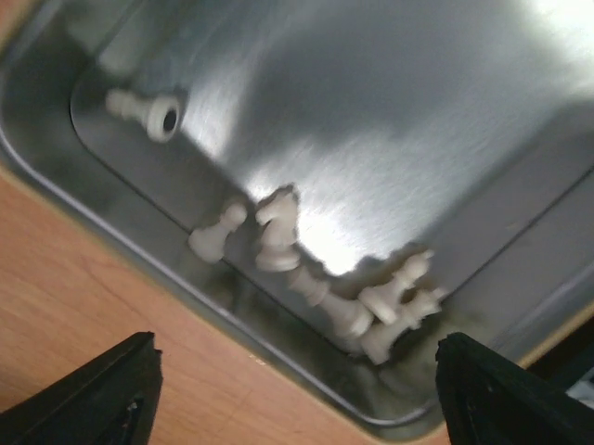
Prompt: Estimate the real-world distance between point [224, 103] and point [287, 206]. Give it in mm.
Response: Around 48 millimeters, point to point.

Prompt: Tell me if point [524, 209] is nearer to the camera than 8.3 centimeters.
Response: No

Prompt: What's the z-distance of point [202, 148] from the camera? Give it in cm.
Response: I'd say 14.9 centimeters.

